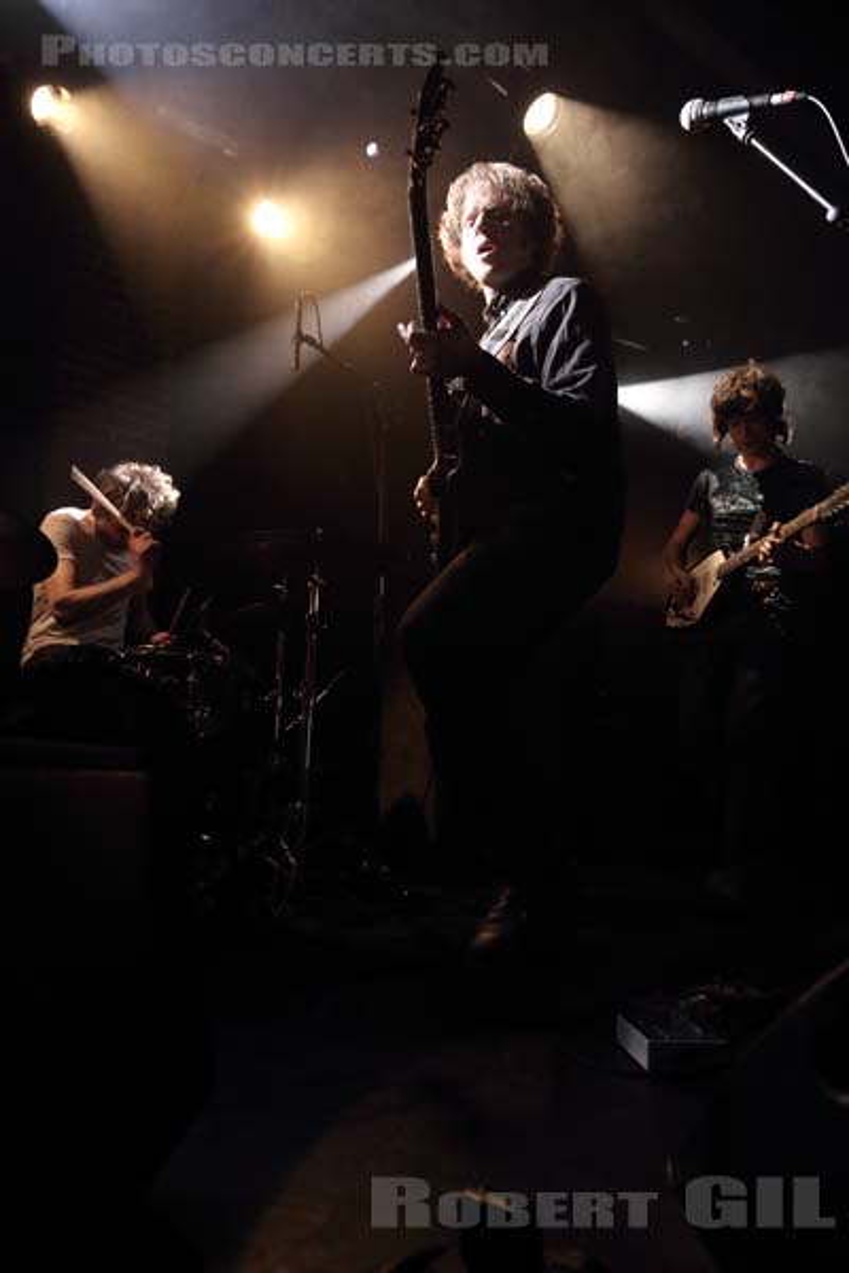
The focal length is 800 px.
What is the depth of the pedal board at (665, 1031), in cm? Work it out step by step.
Opposite edges: (615, 1039), (729, 1039)
Actual span ≈ 23.9 cm
Span in the image = 729 - 615 = 114 px
Distance = focal length * actual span / span in the image = 800 * 23.9 / 114 = 167.7 cm
